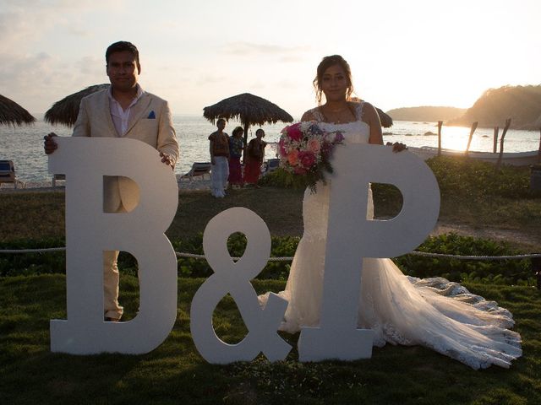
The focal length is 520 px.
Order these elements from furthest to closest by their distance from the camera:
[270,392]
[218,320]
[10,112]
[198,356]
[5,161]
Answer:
[5,161]
[10,112]
[218,320]
[198,356]
[270,392]

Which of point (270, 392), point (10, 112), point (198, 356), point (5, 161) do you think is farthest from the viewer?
point (5, 161)

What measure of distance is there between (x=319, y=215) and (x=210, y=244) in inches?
45.4

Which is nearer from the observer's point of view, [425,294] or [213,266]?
[213,266]

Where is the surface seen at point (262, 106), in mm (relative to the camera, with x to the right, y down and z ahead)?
(-285, -3409, 18344)

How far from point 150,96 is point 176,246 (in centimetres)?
386

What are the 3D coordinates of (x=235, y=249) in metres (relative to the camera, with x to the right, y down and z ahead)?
(-0.53, 0.71, 7.80)

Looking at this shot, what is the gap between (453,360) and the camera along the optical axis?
4055 millimetres

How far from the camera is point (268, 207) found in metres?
12.2

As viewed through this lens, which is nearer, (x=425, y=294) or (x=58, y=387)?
(x=58, y=387)

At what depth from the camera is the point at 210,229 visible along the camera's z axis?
3889mm

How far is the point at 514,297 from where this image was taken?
5.60m

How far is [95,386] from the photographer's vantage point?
3498 mm

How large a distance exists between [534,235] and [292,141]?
7.25 meters

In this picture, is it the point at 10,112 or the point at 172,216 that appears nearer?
the point at 172,216

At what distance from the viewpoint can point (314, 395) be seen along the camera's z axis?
11.3 feet

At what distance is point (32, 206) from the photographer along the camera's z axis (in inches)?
461

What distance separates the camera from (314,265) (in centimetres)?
467

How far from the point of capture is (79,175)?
12.9 ft

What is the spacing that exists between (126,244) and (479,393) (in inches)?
109

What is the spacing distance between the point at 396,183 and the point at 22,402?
3029 mm

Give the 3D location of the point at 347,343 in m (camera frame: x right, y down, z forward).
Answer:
(0.61, 1.11, 4.05)

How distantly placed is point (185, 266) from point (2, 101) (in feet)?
24.2
